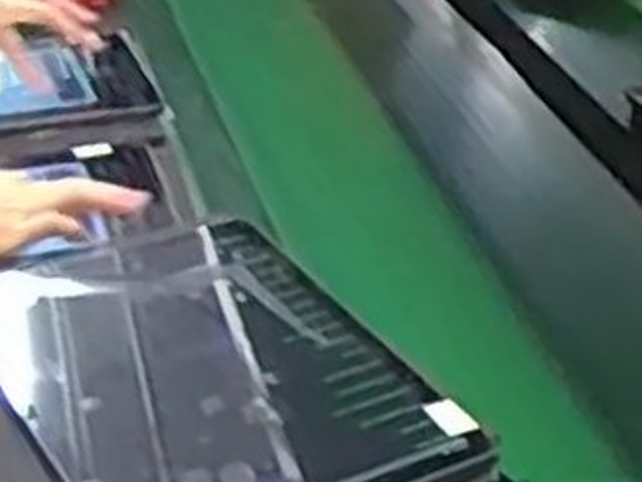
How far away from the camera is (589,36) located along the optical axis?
1.51m

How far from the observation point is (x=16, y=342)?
0.70m

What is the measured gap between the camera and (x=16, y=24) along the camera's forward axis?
110.8 centimetres

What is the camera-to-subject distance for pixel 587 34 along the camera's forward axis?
1.51m

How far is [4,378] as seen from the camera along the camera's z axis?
0.67 m

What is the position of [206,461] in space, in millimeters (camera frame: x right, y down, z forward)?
(-47, 93, 616)

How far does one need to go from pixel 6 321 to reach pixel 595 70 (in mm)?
936

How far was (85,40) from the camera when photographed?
1169 mm

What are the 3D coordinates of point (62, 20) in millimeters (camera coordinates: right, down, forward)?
(-198, -173, 1139)

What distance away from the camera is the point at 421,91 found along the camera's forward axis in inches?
61.23

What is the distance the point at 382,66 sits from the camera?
1558 millimetres

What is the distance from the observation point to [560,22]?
1515 mm

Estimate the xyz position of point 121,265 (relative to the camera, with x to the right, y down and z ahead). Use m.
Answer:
(-0.102, 0.012, 0.762)
